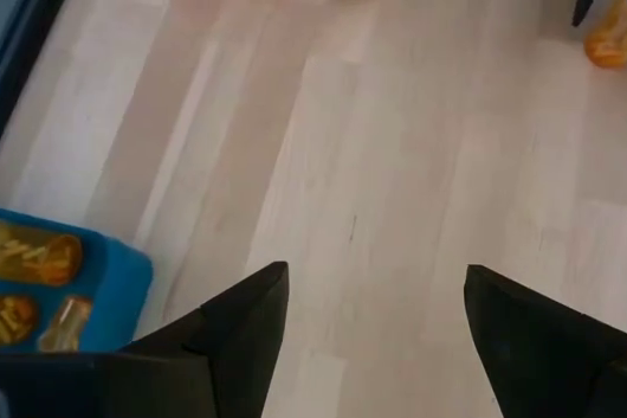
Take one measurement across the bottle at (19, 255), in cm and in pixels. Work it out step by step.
Physical size ≈ 3.8 cm
Endpoints: (16, 281), (23, 226)
Apparent size = sqrt((23 - 16)^2 + (281 - 226)^2) = 55 px
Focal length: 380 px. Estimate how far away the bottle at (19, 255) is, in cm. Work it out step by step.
Distance from the camera = focal length * physical size / apparent size = 380 * 3.8 / 55 = 26.3 cm
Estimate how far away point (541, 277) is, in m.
0.286
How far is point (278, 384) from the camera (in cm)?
27.3
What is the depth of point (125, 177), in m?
0.314
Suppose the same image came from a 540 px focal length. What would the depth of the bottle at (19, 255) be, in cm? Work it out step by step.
Distance from the camera = focal length * physical size / apparent size = 540 * 3.8 / 55 = 37.3 cm
